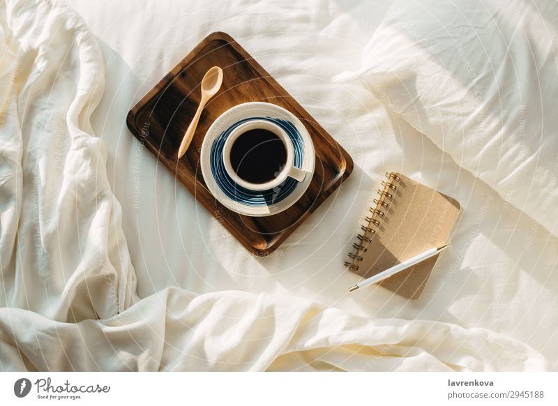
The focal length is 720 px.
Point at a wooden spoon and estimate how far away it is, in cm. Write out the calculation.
Position in the image: (206, 94)
Edge pixels: (178, 158), (218, 67)
Size in the image = √((218 - 178)² + (158 - 67)²) = 99 px
Physical size ≈ 12.8 cm
Distance from the camera = focal length · physical size / size in the image = 720 · 12.8 / 99 = 93.1 cm
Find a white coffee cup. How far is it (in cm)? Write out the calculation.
Position in the image: (283, 169)
Edge pixels: (227, 137), (303, 178)
Size in the image = √((303 - 227)² + (178 - 137)²) = 86 px
Physical size ≈ 10.6 cm
Distance from the camera = focal length · physical size / size in the image = 720 · 10.6 / 86 = 88.7 cm
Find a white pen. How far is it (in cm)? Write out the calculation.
Position in the image: (398, 268)
Edge pixels: (349, 291), (448, 244)
Size in the image = √((448 - 349)² + (291 - 244)²) = 110 px
Physical size ≈ 14.1 cm
Distance from the camera = focal length · physical size / size in the image = 720 · 14.1 / 110 = 92.3 cm
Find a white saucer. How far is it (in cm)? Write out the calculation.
Position in the image: (231, 121)
Edge pixels: (240, 104), (273, 213)
Size in the image = √((273 - 240)² + (213 - 104)²) = 114 px
Physical size ≈ 14.0 cm
Distance from the camera = focal length · physical size / size in the image = 720 · 14.0 / 114 = 88.4 cm
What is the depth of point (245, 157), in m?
0.887
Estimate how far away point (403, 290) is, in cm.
94.2
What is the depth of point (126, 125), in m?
0.948
